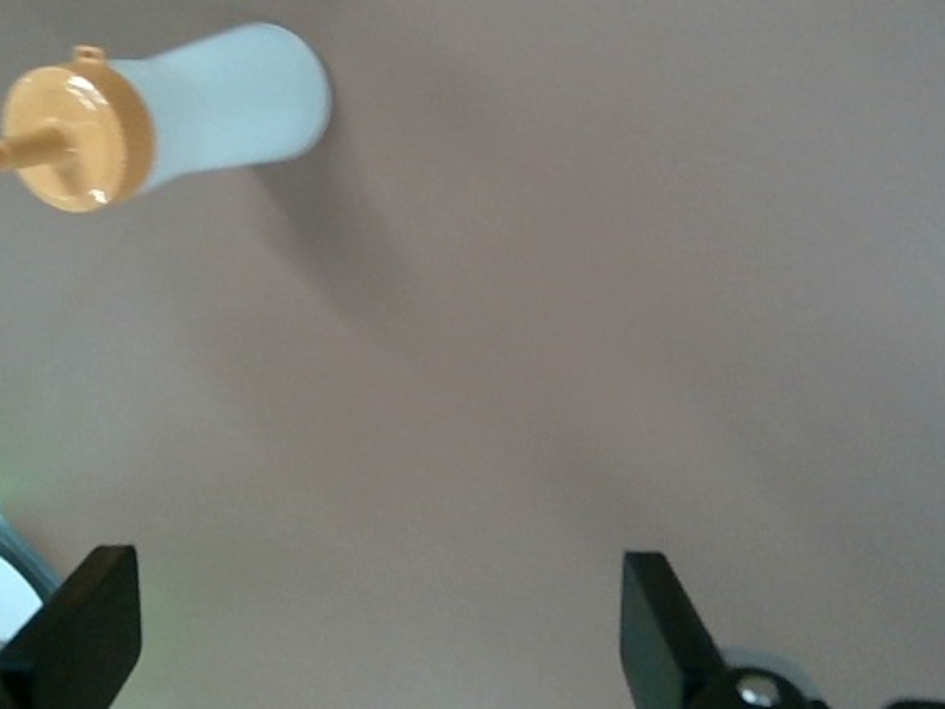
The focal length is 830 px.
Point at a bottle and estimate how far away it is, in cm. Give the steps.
Pixel: (98, 130)
Endpoints: (127, 61), (160, 184)
Size in pixels = √((160 - 127)² + (184 - 61)²) = 127 px
Physical size ≈ 4.8 cm
Distance from the camera = focal length · physical size / size in pixels = 830 · 4.8 / 127 = 31.4 cm
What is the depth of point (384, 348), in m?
0.458
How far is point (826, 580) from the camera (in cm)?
41.3
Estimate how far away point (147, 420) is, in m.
0.532
